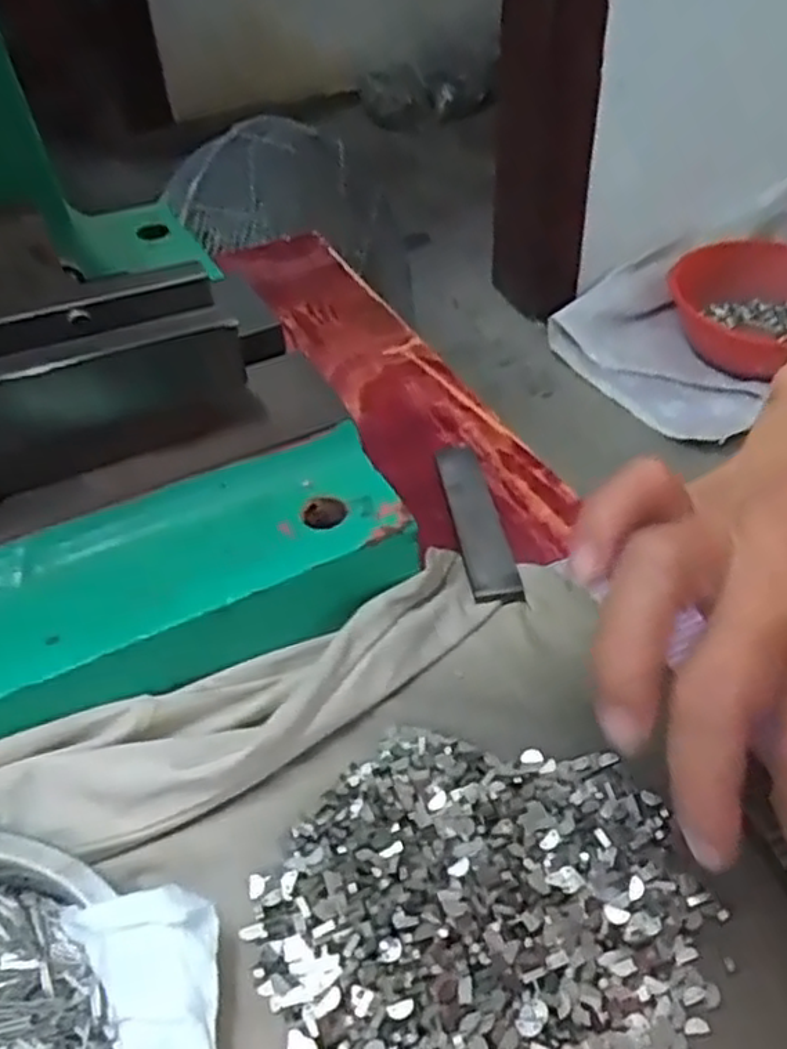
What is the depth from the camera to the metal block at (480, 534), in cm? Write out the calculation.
Opposite edges: (450, 445), (503, 603)
Actual size across the view: about 6.7 cm
Size in the image = sqrt((503 - 450)^2 + (603 - 445)^2) = 167 px
Focal length: about 890 px
Distance from the camera = focal length * actual size / size in the image = 890 * 6.7 / 167 = 35.7 cm
